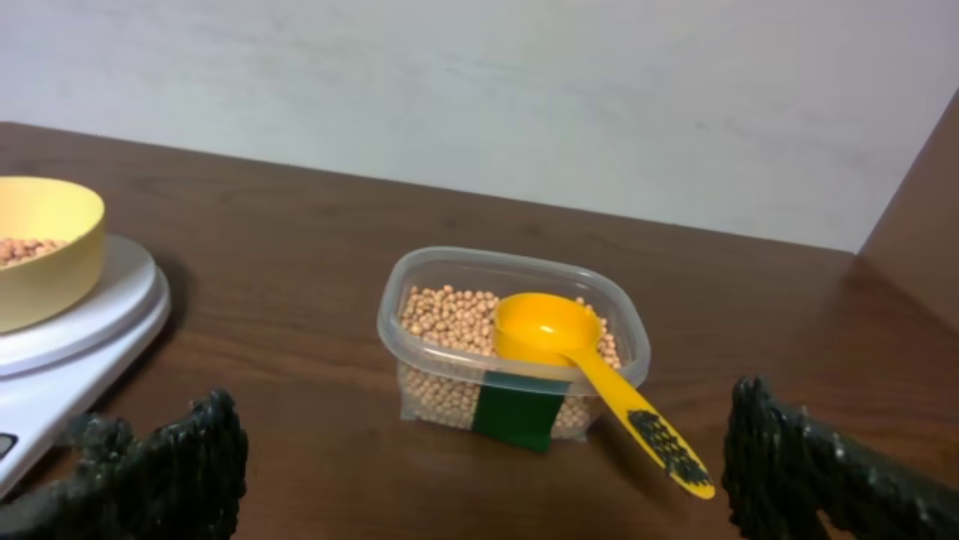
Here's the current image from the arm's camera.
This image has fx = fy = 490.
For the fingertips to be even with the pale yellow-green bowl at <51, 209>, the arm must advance 22.5 centimetres.
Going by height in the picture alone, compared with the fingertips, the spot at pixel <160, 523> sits lower.
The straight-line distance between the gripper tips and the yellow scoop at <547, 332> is 19.9 centimetres.
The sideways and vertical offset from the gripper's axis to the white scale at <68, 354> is 22.3 centimetres left and 8.1 centimetres down.
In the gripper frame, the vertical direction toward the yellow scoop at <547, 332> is down.
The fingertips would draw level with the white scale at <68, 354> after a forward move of 14.6 centimetres.
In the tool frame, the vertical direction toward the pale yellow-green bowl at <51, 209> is down.
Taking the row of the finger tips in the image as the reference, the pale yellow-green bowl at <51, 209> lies above it.
